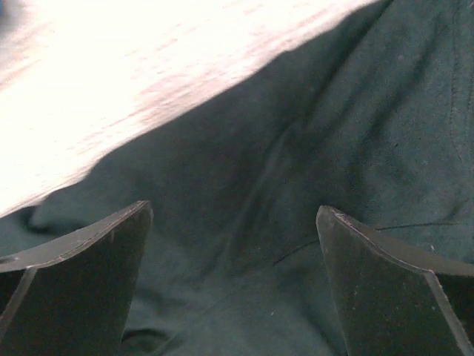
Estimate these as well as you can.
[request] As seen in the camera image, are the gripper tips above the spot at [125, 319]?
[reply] yes
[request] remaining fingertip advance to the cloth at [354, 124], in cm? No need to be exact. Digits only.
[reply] 4
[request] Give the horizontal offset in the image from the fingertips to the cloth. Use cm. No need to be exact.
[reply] right 6
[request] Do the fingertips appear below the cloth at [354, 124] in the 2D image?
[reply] yes
